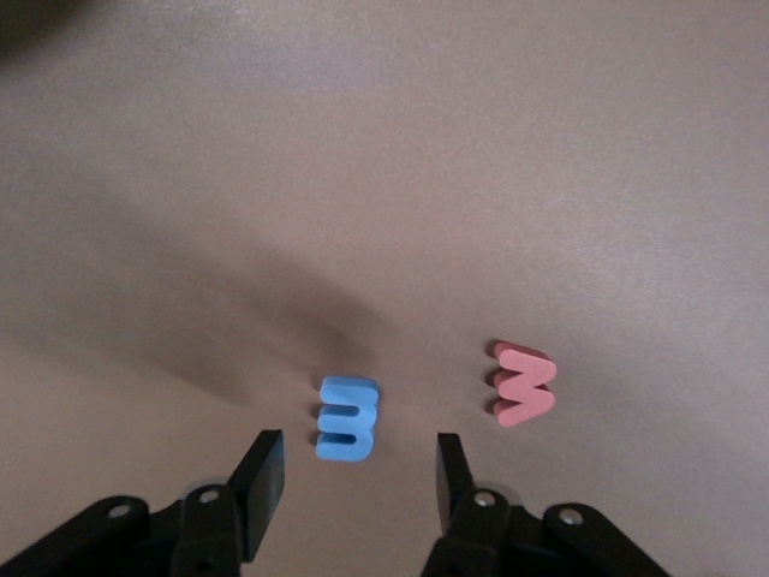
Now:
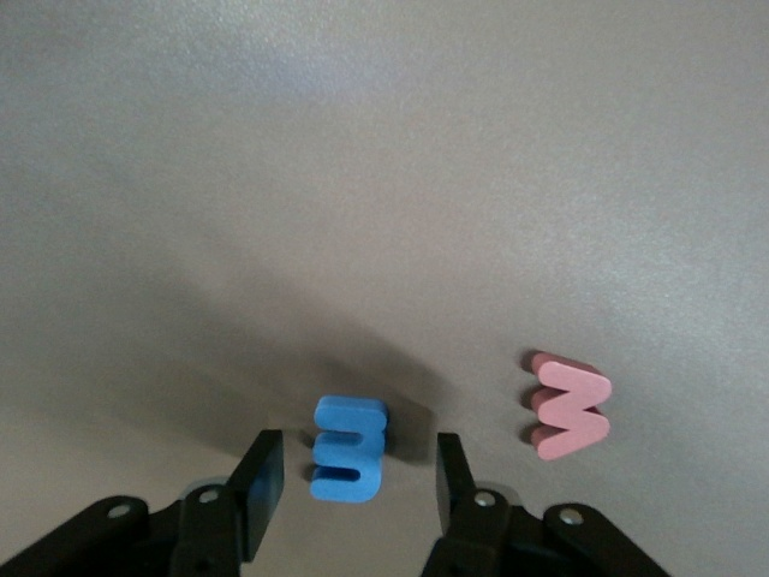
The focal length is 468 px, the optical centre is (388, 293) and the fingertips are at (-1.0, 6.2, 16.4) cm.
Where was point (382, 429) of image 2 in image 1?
[374, 403]
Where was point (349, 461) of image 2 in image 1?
[348, 428]
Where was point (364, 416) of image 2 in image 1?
[360, 393]
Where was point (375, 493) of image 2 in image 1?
[368, 453]
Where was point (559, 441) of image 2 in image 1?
[515, 412]
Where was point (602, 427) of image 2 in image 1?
[549, 400]
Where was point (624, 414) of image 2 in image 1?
[567, 390]
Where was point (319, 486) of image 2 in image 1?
[322, 448]
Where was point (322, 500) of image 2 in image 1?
[325, 459]
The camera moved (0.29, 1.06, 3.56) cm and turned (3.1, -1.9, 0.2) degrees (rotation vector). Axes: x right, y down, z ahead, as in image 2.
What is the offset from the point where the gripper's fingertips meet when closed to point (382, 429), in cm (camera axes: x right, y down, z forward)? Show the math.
Same point in image 1: (374, 403)
Lens distortion: small
Corrected for the turn = (374, 403) rotated by (-3.1, 1.9, -0.2) degrees = (390, 430)
Disparity in x = 390 - 382 = 8 px, too small to triangulate
Estimated depth ≈ 15.4 cm
Right of the camera = (x - centre x) * depth / focal length = (382 - 388) * 15.4 / 468 = -0.2 cm
Down from the camera = (y - centre y) * depth / focal length = (429 - 293) * 15.4 / 468 = 4.5 cm
Offset = (right, down, depth) - fingertips = (-0.2, 4.5, 15.4) - (-1.0, 6.2, 16.4) = (0.8, -1.7, -1.0) cm
Between the fingers? maybe
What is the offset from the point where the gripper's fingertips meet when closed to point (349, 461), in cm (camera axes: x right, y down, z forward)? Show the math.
Same point in image 1: (348, 428)
Lens distortion: small
Corrected for the turn = (348, 428) rotated by (-3.1, 1.9, -0.2) degrees = (364, 456)
Disparity in x = 364 - 349 = 15 px
Pixels from centre = 364 - 388 = -24 px
Depth = (focal length * move right - pixels from centre * move ahead) / disparity = (468 * 0.29 - (-24) * 3.56) / 15 = (135.72 - (-85.44)) / 15 = 221.16 / 15 = 14.7 cm
Right of the camera = (x - centre x) * depth / focal length = (349 - 388) * 14.7 / 468 = -1.2 cm
Down from the camera = (y - centre y) * depth / focal length = (461 - 293) * 14.7 / 468 = 5.3 cm
Offset = (right, down, depth) - fingertips = (-1.2, 5.3, 14.7) - (-1.0, 6.2, 16.4) = (-0.2, -0.9, -1.7) cm
Between the fingers? maybe
